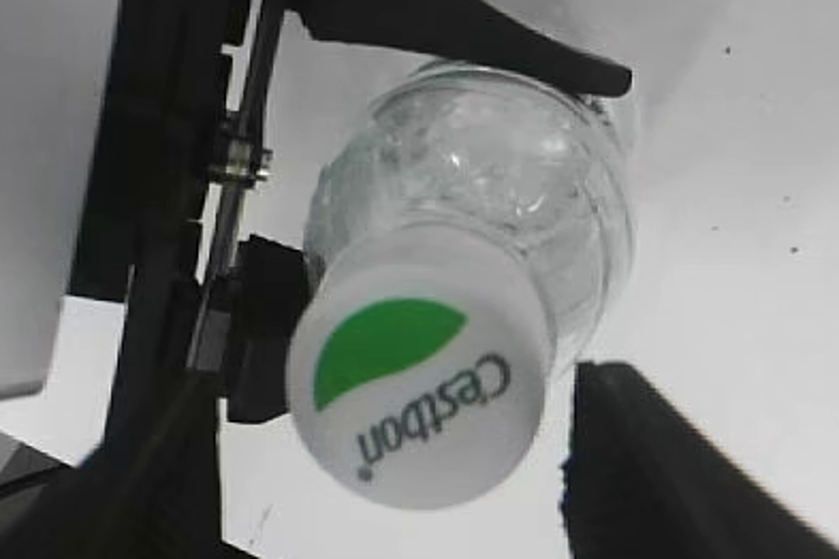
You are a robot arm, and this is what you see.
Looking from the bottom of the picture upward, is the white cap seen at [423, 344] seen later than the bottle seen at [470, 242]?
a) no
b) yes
a) no
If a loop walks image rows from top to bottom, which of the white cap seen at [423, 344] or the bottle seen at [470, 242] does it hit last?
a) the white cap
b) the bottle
a) the white cap
